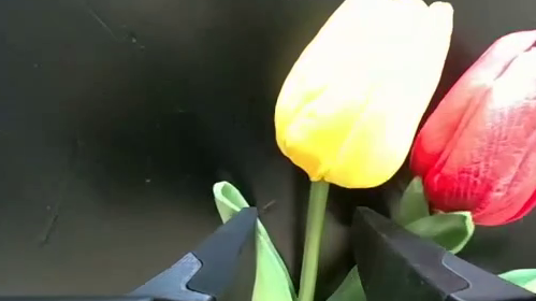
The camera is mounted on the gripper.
1. Judging sizes from this photo as if everything were the same distance away, would you underestimate or overestimate the size of the yellow tulip located at (362, 94) relative to the green leaf?
overestimate
2. Which side of the yellow tulip located at (362, 94) needs a block so the green leaf can't slide sideways into it, right or left, from the camera's view?
left
3. Sweeping your eyes across this photo in one direction, from which side, left or right, should you start so that the yellow tulip located at (362, 94) is seen before the green leaf?
right
4. Suppose a depth-based mist overlay is applied to the picture. Which of the yellow tulip located at (362, 94) or the green leaf would be hidden less by the mist?
the yellow tulip
5. If I push the red tulip located at (503, 131) from its right side, will it move away from the centre or toward the centre of the photo?
toward the centre
